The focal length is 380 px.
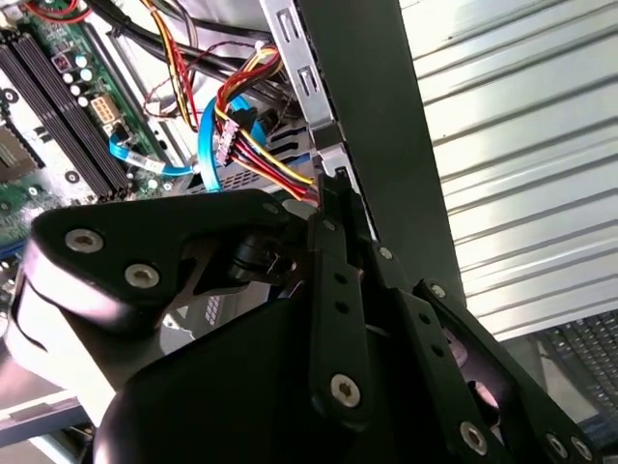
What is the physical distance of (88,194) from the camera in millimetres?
346

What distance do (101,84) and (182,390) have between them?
30.9 centimetres

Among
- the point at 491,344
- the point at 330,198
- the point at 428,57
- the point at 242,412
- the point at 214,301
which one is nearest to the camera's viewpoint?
the point at 242,412

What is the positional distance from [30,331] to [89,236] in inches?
0.93

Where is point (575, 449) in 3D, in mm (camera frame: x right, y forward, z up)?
(57, 80, -47)

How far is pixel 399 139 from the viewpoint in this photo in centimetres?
16.8

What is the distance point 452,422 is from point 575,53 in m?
0.370

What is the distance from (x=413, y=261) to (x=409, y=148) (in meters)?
0.063

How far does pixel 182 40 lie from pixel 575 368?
0.724 metres

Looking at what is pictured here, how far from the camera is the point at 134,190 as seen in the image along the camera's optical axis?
1.103 feet

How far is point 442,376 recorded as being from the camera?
76 mm

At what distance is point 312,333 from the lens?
7.4cm

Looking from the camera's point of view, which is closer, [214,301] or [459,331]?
[459,331]

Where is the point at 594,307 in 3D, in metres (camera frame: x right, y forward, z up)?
(0.361, 0.476, -0.098)

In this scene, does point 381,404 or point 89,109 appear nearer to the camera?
point 381,404

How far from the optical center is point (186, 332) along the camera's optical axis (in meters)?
0.242

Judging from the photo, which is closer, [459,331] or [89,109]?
[459,331]

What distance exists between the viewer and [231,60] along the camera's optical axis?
24.6 cm

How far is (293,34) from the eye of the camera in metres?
0.148

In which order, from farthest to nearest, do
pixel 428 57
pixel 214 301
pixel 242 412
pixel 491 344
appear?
pixel 428 57
pixel 214 301
pixel 491 344
pixel 242 412

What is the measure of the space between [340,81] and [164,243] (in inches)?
4.11

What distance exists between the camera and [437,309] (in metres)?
0.113

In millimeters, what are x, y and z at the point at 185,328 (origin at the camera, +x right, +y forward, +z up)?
(-78, 244, -63)
